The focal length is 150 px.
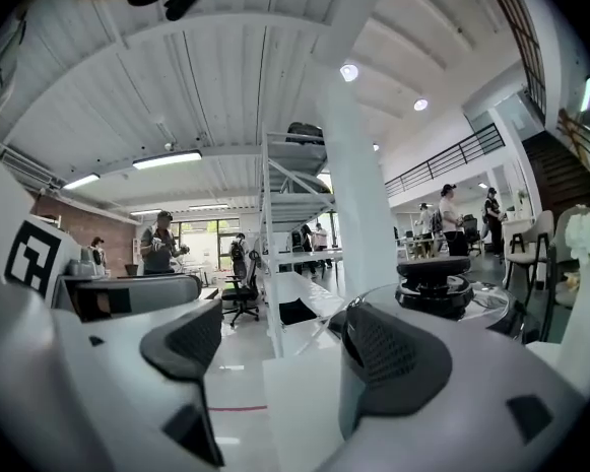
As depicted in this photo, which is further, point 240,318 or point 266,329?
point 240,318

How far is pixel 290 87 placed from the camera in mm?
1333

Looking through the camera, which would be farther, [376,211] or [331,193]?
[331,193]

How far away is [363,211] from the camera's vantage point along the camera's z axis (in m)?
0.781

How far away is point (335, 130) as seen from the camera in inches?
33.73

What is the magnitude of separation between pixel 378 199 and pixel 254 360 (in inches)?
71.13

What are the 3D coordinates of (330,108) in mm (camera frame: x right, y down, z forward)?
(256, -876, 855)

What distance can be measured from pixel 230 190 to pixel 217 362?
3.897 meters

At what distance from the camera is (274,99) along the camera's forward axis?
1.486 m

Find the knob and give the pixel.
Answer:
[434, 280]

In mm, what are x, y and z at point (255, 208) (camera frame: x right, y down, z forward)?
(-1332, -924, 5000)

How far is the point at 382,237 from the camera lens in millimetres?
790

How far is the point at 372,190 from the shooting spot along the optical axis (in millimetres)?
808

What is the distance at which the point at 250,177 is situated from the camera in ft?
11.225

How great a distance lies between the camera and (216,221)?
181.04 inches

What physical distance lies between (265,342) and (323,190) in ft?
5.970

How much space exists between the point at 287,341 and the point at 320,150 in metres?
1.387

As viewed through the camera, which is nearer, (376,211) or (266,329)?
(376,211)
